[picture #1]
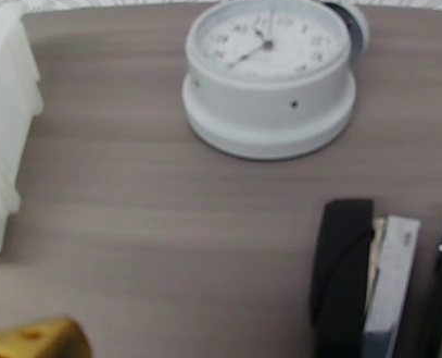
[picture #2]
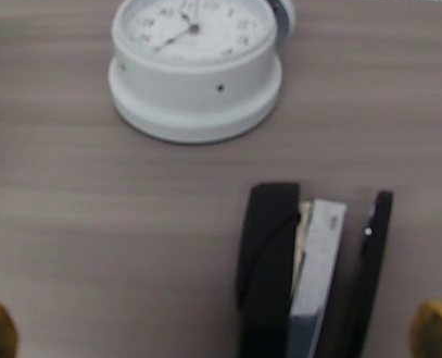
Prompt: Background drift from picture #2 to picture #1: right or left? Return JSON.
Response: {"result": "right"}

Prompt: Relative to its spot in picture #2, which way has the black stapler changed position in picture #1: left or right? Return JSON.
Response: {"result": "right"}

